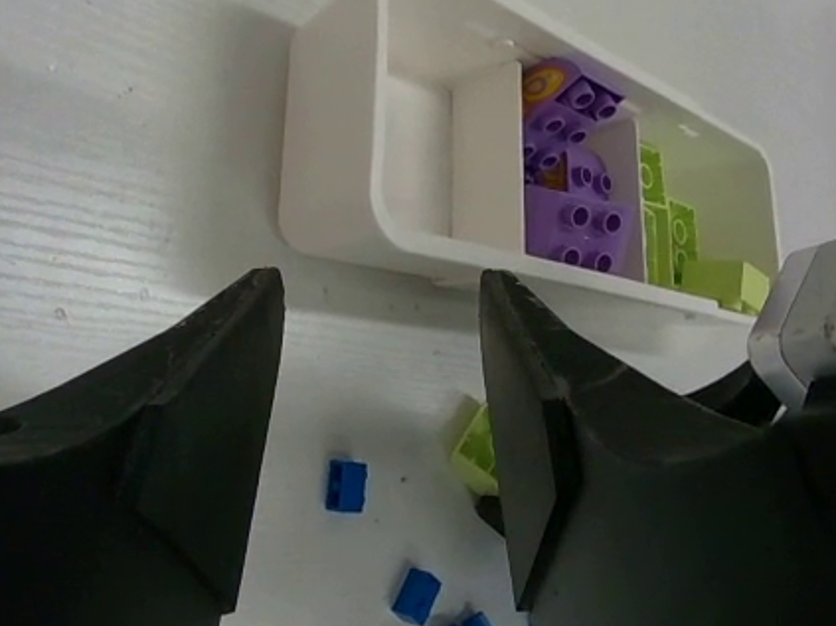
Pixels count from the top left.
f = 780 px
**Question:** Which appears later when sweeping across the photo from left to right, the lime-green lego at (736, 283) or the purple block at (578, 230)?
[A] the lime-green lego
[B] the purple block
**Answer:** [A] the lime-green lego

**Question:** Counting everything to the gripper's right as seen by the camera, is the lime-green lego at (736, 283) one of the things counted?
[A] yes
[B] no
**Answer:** [A] yes

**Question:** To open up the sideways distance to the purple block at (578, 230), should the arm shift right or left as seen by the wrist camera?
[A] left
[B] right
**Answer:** [A] left

